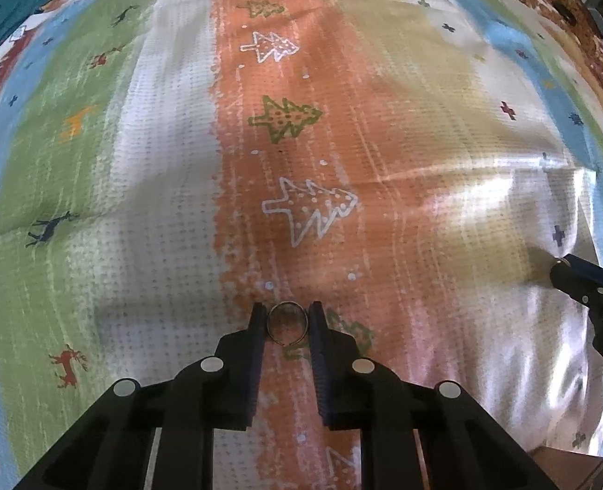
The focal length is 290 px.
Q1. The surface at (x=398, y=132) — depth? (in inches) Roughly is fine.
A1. 6 in

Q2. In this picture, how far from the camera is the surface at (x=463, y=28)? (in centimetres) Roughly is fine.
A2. 21 cm

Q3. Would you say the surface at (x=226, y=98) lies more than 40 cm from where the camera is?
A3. nope

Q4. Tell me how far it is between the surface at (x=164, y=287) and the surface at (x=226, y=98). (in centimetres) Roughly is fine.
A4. 12 cm

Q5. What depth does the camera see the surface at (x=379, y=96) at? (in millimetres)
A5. 161 mm

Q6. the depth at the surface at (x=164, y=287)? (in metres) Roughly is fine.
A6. 0.12 m

